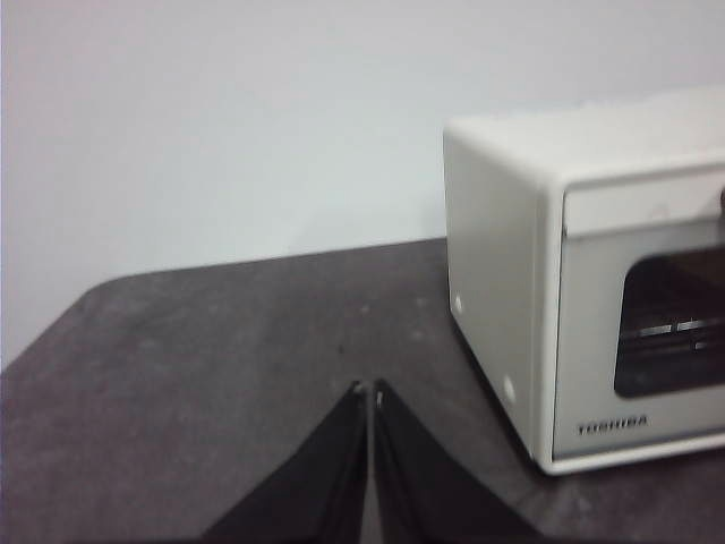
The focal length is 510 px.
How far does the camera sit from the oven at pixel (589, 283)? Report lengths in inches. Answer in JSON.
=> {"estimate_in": 9.9}
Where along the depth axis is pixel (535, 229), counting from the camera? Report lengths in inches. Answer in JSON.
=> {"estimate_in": 9.9}
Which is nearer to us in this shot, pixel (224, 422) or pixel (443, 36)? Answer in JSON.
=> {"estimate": "pixel (224, 422)"}
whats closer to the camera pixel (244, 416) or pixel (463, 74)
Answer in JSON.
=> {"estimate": "pixel (244, 416)"}
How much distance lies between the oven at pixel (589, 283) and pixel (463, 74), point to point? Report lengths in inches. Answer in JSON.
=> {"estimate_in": 19.2}
